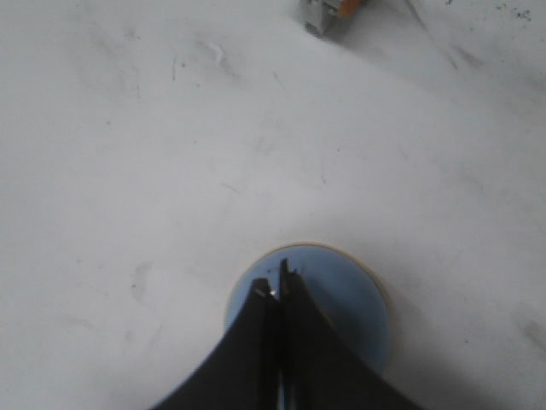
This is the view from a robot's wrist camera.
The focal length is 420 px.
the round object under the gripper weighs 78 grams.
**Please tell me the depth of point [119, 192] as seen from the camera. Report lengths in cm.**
around 18.5 centimeters

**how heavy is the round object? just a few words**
78 grams

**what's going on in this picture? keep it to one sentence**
a black gripper is over a round blue object with a tan rim on a scuffed white surface, with part of a grey and orange object at the top edge.

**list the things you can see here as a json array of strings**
["black gripper", "round blue object with a tan rim", "grey and orange object", "scuffed white surface"]

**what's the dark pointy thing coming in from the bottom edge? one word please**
gripper

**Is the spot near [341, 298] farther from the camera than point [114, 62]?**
no

